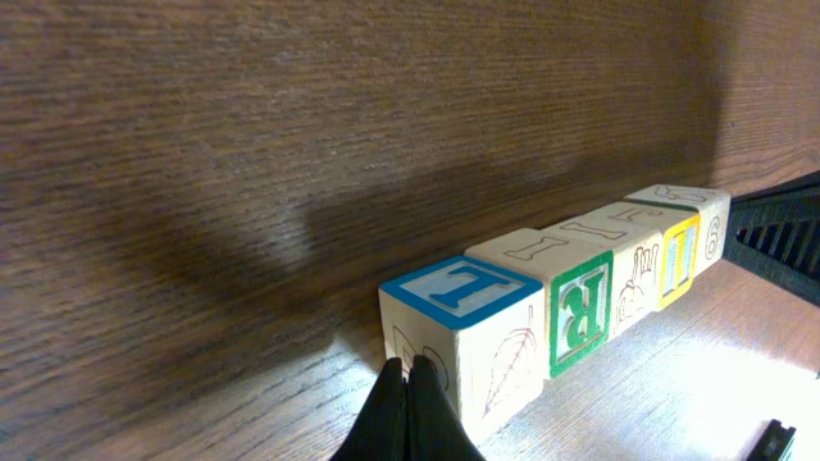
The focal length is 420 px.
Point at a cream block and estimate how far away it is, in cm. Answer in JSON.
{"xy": [463, 307], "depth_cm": 9.2}
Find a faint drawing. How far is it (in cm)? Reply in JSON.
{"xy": [516, 354], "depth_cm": 9.6}
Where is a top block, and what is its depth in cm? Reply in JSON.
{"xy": [705, 200], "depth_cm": 15.8}
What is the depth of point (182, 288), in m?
0.080
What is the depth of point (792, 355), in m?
0.478
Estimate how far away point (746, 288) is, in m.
0.315
